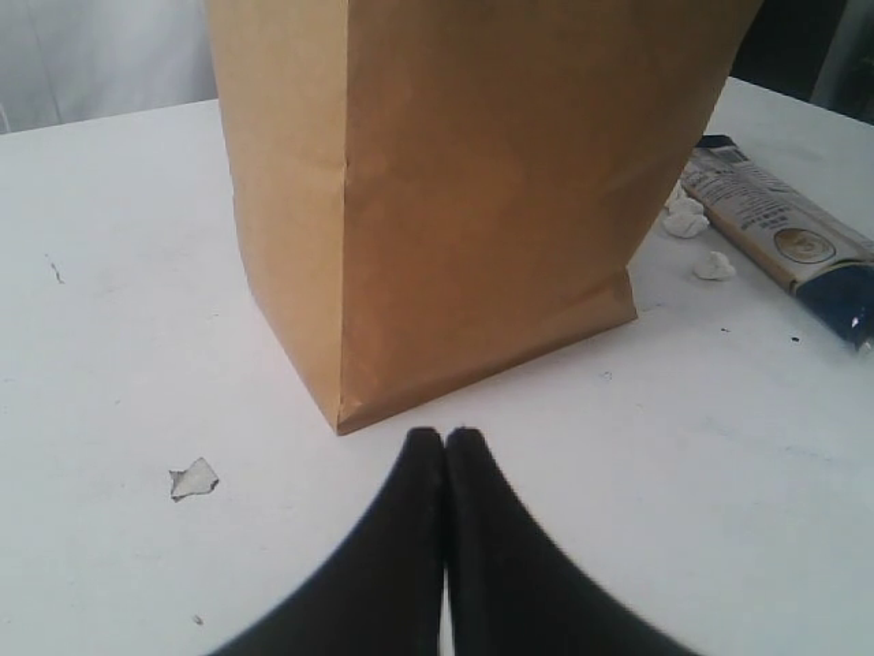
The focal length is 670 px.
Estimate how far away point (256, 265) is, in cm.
37.1
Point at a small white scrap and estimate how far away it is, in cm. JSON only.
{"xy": [198, 479], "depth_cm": 30.9}
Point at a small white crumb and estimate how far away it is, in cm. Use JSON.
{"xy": [714, 267], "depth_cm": 47.3}
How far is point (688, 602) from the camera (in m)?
0.27
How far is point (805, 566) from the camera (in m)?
0.28
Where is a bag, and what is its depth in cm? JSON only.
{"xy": [456, 170], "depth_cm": 26.2}
